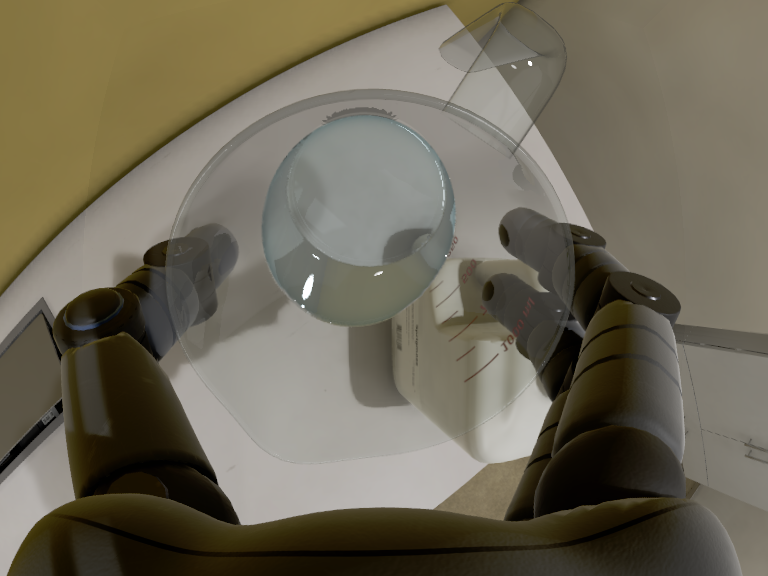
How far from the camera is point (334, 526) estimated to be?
0.106 ft

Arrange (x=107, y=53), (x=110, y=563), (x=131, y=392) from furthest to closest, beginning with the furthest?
(x=107, y=53) > (x=131, y=392) > (x=110, y=563)

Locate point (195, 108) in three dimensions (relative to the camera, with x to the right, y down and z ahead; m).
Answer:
(-0.217, -0.207, 0.372)

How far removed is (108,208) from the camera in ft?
1.213

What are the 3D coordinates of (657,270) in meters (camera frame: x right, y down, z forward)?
(0.674, -0.043, 0.780)

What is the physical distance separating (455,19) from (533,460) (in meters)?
0.608

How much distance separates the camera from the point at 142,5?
179 millimetres

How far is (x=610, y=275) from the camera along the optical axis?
0.303 ft

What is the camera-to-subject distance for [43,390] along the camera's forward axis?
31.9 cm

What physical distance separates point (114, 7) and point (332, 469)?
0.521 m

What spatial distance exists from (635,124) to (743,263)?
1.199 feet

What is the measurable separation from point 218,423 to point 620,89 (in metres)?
0.879

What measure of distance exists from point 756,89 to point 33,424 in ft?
3.668

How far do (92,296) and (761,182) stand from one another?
0.832 m

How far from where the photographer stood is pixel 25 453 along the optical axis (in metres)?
0.330

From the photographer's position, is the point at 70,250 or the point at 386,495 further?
the point at 386,495

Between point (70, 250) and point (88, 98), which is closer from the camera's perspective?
point (88, 98)

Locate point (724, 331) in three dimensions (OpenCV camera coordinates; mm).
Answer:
(1440, 184, 1166)

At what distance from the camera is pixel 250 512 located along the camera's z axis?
0.422 m

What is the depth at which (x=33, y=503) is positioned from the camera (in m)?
0.329

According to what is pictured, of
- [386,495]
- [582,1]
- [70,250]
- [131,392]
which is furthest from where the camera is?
[582,1]

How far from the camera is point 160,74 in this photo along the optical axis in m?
0.270

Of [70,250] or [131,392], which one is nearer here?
[131,392]
